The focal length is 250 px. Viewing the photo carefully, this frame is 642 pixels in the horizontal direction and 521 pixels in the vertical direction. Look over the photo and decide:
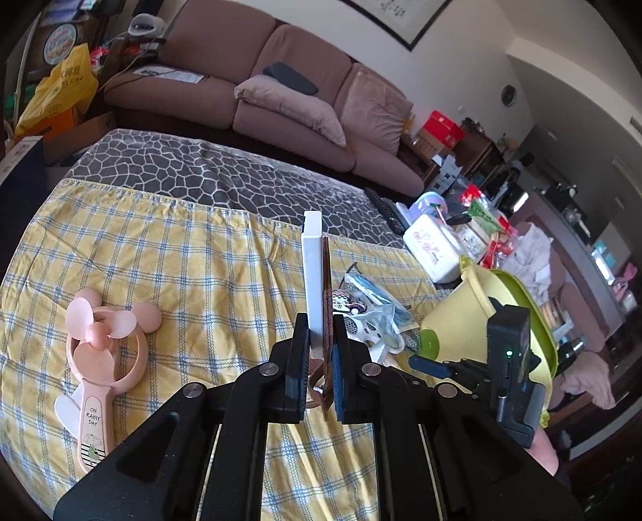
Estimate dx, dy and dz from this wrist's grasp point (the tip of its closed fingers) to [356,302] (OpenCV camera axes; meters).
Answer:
(0.048, 0.020, 0.174)

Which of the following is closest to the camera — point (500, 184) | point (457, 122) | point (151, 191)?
point (151, 191)

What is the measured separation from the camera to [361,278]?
0.371 metres

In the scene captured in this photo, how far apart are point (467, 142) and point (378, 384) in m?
2.762

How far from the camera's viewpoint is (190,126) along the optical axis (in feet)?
2.551

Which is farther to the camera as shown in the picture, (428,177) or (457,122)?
(457,122)

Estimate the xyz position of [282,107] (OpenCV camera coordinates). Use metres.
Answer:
(-0.146, -0.602, 0.851)

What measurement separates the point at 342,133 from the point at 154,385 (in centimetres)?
105.9

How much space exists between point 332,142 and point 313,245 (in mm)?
1068

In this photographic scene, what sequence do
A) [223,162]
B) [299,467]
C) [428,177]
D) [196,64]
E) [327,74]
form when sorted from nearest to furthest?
[299,467]
[223,162]
[196,64]
[327,74]
[428,177]

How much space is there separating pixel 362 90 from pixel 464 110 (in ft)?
4.808

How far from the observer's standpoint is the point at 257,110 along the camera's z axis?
33.05 inches

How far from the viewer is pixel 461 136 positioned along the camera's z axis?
1.861m

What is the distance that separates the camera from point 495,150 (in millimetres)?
1946

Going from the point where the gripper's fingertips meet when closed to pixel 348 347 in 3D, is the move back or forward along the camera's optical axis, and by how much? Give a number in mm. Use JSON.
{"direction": "back", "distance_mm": 39}

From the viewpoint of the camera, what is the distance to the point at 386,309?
0.334 meters

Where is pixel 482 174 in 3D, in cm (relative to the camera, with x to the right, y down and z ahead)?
(182.7, -93.3, 221.4)

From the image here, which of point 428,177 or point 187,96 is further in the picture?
point 428,177

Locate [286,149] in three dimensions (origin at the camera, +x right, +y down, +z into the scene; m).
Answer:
(-0.139, -0.464, 0.976)

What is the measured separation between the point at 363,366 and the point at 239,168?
0.472 metres

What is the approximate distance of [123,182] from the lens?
27.2 cm

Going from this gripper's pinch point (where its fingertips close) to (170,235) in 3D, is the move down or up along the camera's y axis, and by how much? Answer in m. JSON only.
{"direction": "up", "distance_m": 0.063}

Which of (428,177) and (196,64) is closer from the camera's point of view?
(196,64)

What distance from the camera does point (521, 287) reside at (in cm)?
32.7

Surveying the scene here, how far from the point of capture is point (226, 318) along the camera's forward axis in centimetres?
23.6

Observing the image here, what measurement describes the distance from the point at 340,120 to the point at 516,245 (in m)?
1.282

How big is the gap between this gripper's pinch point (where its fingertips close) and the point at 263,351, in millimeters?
132
